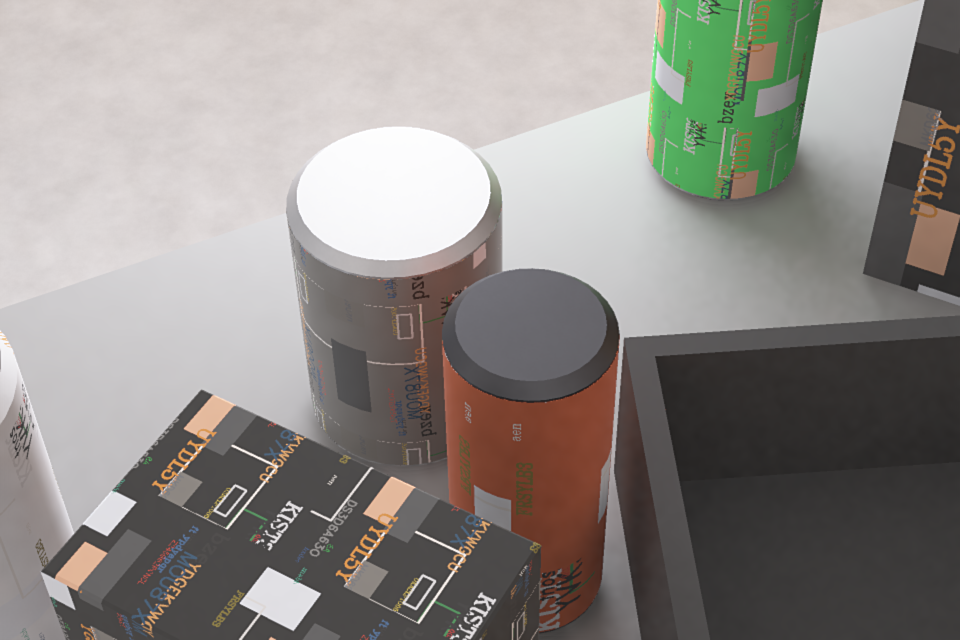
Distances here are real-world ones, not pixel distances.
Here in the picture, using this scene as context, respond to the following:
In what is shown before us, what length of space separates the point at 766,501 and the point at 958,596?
75 mm

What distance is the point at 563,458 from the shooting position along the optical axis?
0.503m

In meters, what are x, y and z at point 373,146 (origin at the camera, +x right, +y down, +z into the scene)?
(-0.037, -0.061, 0.584)

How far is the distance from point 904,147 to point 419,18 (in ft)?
5.662

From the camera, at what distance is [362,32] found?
7.507ft

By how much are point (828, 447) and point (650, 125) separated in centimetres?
18.0

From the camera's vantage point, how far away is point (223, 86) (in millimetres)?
2215

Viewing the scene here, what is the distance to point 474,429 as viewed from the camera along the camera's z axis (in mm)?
499

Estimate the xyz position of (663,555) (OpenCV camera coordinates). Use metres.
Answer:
(0.056, 0.072, 0.509)

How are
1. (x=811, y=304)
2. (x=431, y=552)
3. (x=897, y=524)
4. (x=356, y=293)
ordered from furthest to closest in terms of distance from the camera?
(x=811, y=304), (x=897, y=524), (x=356, y=293), (x=431, y=552)

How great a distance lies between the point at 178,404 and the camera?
64.9 centimetres

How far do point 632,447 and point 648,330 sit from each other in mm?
114

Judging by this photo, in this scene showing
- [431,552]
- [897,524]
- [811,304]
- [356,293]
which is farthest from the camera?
[811,304]

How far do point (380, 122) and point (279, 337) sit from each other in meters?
1.514

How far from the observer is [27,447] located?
50.2 cm

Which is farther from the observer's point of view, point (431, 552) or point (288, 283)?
point (288, 283)

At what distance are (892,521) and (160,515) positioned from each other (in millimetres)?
306

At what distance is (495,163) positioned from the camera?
74.0 cm

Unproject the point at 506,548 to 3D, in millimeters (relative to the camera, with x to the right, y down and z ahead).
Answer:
(6, 54, 391)

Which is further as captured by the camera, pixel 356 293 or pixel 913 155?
pixel 913 155

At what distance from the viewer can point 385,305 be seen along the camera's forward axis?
0.557m

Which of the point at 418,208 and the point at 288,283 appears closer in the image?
the point at 418,208

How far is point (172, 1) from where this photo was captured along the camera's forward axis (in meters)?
2.341
